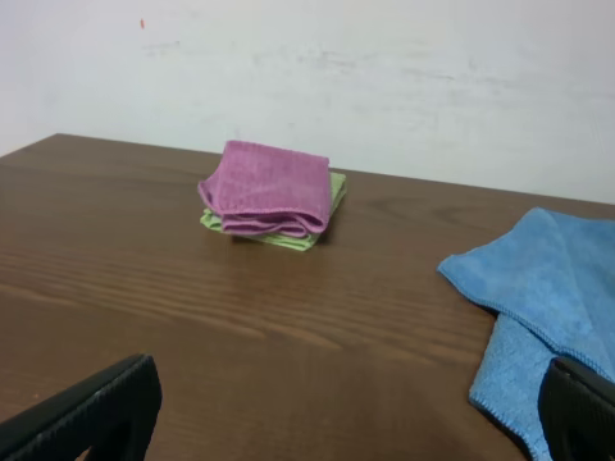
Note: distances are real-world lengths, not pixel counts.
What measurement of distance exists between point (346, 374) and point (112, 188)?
40.7 centimetres

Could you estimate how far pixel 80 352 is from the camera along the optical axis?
1.047 ft

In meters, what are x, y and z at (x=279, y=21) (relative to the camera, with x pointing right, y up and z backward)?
(-0.037, 0.291, -0.583)

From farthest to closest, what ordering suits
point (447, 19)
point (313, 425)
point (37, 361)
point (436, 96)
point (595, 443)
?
point (436, 96), point (447, 19), point (37, 361), point (313, 425), point (595, 443)

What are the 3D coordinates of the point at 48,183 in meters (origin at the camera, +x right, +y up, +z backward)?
(-0.329, 0.060, -0.560)

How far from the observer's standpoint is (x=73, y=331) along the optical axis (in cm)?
33.8

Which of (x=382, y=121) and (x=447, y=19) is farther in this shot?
(x=382, y=121)

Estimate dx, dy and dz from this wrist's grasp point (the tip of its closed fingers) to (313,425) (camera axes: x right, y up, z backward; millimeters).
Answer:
(-4, -92, -172)

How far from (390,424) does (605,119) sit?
52.0 cm

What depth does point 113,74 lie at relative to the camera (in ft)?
2.221

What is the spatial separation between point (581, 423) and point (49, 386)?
0.321 meters

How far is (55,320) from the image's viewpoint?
0.347 metres

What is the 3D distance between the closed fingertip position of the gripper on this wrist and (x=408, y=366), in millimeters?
234

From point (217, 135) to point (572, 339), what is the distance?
56.9 cm

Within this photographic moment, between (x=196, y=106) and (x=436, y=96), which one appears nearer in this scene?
(x=436, y=96)

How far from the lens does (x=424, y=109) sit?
58.7cm

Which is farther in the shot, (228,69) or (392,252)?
(228,69)

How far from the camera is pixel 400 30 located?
1.801ft

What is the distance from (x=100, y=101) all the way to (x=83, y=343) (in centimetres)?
50.6

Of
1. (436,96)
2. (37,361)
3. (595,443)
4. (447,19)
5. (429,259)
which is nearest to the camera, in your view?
(595,443)

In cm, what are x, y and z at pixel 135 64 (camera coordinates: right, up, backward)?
(-26.2, 25.4, -66.1)

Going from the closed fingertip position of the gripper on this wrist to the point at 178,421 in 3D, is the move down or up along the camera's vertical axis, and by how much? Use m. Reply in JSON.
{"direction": "down", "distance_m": 0.087}

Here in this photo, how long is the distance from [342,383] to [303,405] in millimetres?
33

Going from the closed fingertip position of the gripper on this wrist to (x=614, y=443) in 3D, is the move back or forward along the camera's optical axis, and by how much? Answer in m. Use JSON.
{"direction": "back", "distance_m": 0.029}

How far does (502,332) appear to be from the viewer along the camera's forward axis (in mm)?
329

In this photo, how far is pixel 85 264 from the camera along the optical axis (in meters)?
0.412

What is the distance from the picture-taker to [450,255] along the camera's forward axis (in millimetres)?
431
